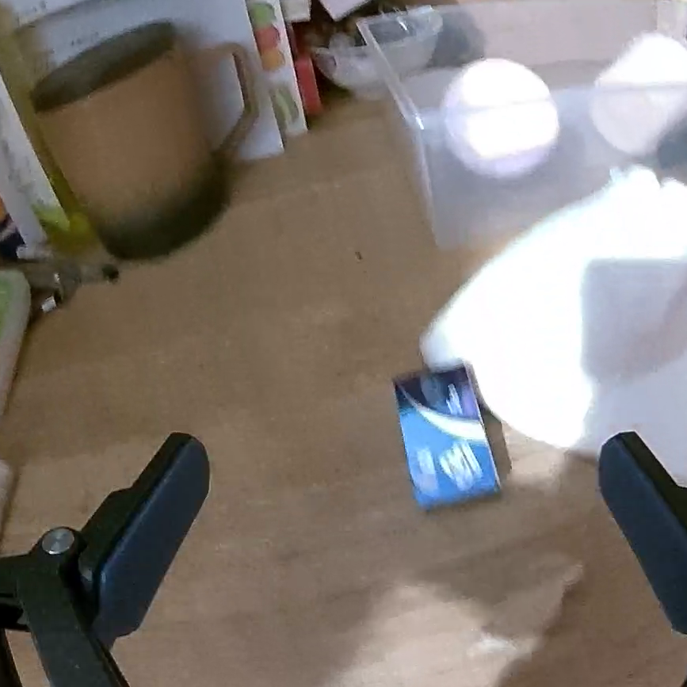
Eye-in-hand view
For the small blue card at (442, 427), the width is three centimetres.
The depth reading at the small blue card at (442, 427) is sixteen centimetres.
